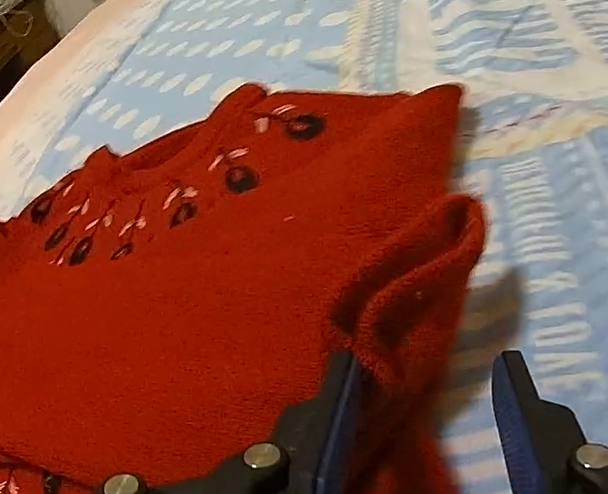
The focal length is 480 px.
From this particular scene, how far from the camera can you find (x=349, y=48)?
34.3cm

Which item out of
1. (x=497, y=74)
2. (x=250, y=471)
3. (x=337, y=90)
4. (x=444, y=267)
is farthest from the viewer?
(x=337, y=90)

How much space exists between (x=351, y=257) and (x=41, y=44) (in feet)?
8.451

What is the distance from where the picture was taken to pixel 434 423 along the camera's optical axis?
0.435 feet

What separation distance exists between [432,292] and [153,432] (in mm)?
116

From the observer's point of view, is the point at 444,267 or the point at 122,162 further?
the point at 122,162

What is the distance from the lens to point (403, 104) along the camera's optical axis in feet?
0.792

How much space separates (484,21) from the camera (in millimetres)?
309

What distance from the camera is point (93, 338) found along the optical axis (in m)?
0.222

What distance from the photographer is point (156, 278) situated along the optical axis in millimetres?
232

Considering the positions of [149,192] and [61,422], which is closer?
[61,422]

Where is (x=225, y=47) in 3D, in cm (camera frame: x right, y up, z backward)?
(-8.9, 20.1, -45.9)

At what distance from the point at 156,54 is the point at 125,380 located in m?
0.487

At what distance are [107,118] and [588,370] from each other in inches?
19.35

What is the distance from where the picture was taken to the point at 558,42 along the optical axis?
26.0cm

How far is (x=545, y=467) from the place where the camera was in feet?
0.225

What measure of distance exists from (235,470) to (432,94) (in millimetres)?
211

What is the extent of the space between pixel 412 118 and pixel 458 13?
6.82 inches

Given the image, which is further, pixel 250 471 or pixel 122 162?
pixel 122 162

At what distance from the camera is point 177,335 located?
0.641ft

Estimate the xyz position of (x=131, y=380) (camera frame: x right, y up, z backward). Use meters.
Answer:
(-0.076, -0.055, -0.190)

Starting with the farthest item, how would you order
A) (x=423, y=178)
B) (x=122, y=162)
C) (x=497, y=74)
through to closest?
(x=122, y=162) → (x=497, y=74) → (x=423, y=178)

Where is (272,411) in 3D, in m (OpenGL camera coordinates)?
(-0.012, -0.054, -0.152)
